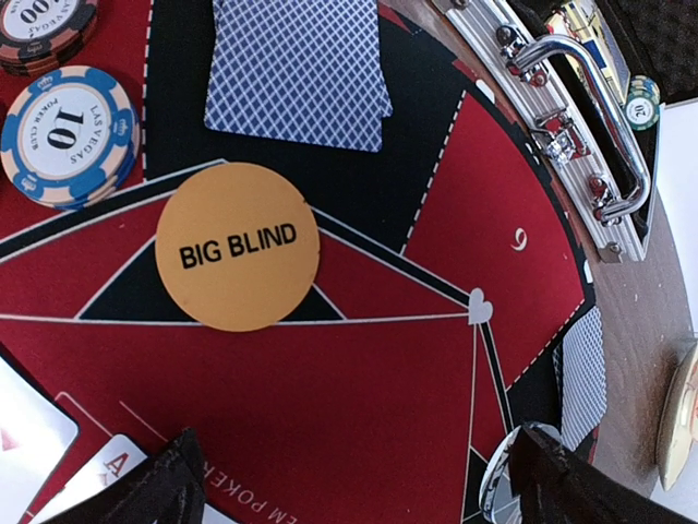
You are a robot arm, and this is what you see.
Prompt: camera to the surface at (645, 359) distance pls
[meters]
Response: Roughly 0.264m from the viewpoint.

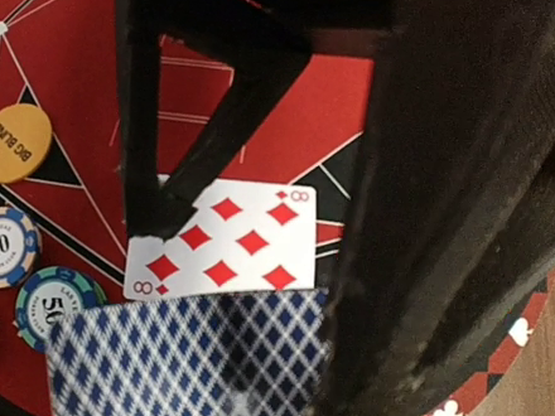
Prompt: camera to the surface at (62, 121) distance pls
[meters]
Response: Roughly 0.205m from the viewpoint.

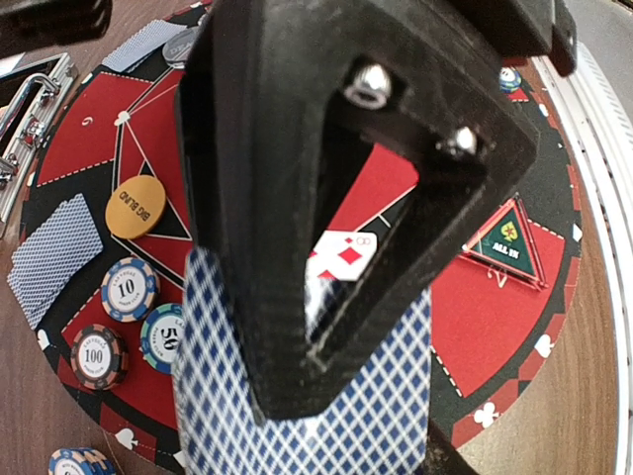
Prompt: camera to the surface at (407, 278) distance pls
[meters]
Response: Roughly 0.063m from the viewpoint.

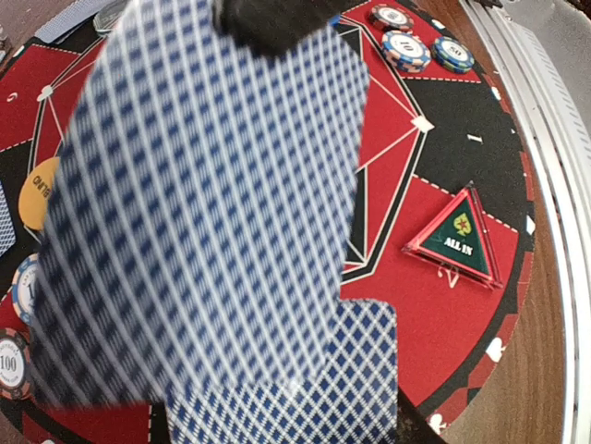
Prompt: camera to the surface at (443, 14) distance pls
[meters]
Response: Roughly 0.263m from the viewpoint.

